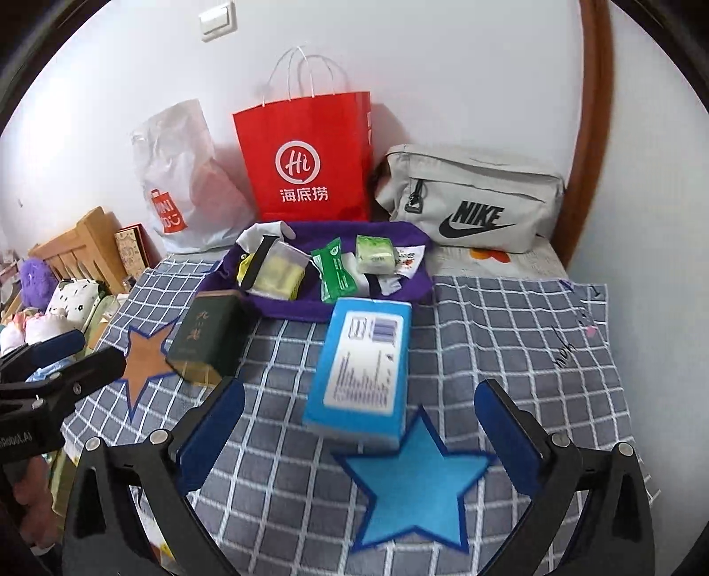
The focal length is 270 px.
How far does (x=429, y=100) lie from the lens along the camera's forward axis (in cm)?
42.0

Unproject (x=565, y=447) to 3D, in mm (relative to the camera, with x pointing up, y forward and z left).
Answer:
(-43, 55, -61)

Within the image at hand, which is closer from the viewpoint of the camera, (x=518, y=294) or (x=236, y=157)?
(x=518, y=294)

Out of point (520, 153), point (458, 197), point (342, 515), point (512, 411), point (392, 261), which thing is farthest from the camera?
point (520, 153)

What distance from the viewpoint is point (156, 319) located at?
40.1 centimetres

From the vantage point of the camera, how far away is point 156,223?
46.7cm

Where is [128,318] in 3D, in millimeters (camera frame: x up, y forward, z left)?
(-34, 398, 463)

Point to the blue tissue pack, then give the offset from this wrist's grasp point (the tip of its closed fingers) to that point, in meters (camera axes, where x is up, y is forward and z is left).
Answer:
[361,367], offset (-0.028, 0.131, -0.001)

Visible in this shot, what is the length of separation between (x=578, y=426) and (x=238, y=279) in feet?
1.720

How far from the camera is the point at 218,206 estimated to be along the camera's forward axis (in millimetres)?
463

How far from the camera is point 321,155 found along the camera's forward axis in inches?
16.43

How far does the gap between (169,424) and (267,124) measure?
19.29 inches

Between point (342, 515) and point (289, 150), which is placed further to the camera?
point (289, 150)

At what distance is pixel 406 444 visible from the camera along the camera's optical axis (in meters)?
0.255

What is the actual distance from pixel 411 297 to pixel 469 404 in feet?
0.506

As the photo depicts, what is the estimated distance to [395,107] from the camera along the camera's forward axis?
17.35 inches

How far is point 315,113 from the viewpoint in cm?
36.4

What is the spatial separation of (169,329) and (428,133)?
61.2 cm
